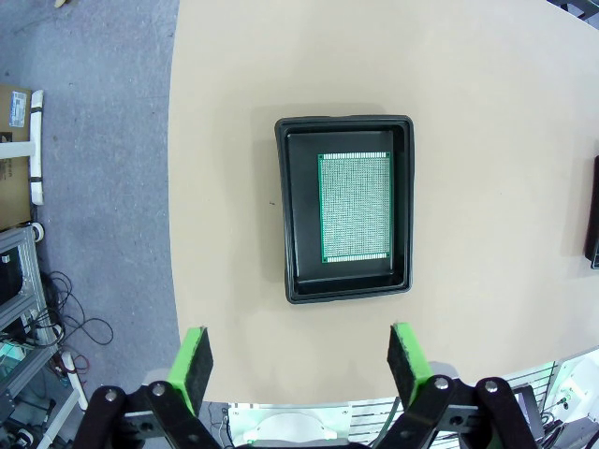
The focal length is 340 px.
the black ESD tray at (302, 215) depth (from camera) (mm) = 358
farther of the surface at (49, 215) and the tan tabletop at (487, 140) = surface at (49, 215)
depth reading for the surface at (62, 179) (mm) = 1123
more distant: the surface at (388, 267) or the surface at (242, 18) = surface at (388, 267)
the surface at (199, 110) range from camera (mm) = 325
